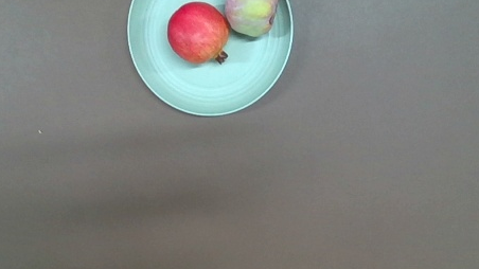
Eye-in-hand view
Q: Determine the physical width of the round red pomegranate. No need to be exact.
A: 3 in
Q: What's the distance from my viewpoint to the round red pomegranate? No need to be exact.
A: 20 in
